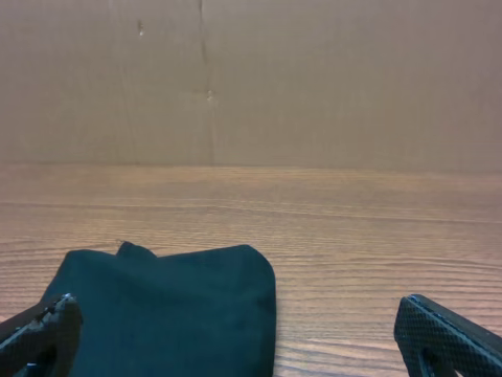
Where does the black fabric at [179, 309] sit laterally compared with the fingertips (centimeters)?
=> The left/right gap between the gripper fingers and the black fabric at [179, 309] measures 4.5 centimeters left.
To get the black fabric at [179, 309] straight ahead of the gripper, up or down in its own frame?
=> To aim directly at the black fabric at [179, 309], the end effector must shift, in its own frame, down.
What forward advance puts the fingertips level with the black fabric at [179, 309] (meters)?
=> Counting only the direction the gripper points, the black fabric at [179, 309] is ahead of the jaw tips by 0.124 meters.
